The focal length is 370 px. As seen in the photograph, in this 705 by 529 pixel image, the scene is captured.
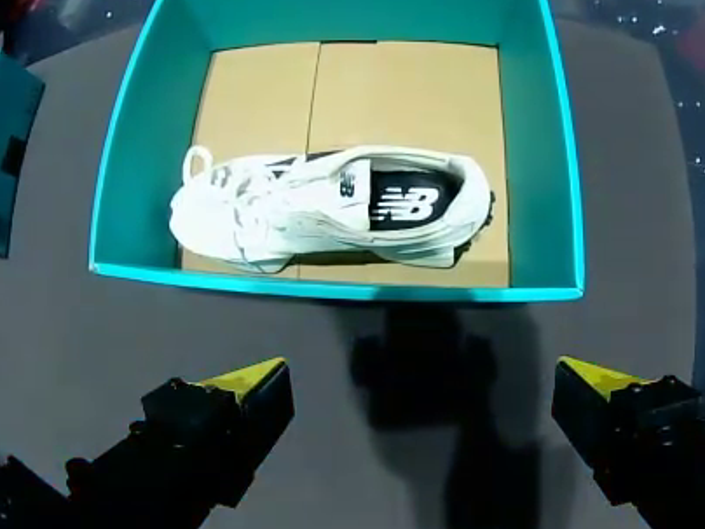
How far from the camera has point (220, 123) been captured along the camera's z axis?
38.4 cm

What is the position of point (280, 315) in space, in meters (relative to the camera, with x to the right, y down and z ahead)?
(-0.074, 0.051, 0.369)

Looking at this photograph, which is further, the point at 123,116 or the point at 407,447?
the point at 407,447

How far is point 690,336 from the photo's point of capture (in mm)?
321

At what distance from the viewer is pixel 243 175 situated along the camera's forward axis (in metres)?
0.304

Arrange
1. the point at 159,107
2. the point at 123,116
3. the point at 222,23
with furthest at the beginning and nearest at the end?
the point at 222,23, the point at 159,107, the point at 123,116

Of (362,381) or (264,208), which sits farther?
(362,381)

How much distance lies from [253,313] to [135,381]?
0.629ft

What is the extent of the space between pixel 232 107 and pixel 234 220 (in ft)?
0.560

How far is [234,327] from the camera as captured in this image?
372mm

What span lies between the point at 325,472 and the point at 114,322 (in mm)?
302

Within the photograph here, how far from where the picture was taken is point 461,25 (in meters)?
0.330

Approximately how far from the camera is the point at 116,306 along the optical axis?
389mm

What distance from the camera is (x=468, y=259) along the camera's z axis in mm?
354

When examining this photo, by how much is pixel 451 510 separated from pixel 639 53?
0.665 m

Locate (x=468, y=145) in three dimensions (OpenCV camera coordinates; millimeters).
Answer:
(118, -123, 356)

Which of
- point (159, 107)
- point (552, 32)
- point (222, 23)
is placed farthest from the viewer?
point (222, 23)

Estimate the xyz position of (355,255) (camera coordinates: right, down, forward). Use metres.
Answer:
(0.002, -0.008, 0.362)

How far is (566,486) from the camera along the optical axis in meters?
0.325

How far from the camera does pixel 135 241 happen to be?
302 millimetres

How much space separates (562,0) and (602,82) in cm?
15.0

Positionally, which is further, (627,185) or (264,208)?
(627,185)

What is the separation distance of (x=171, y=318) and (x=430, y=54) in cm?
41.5
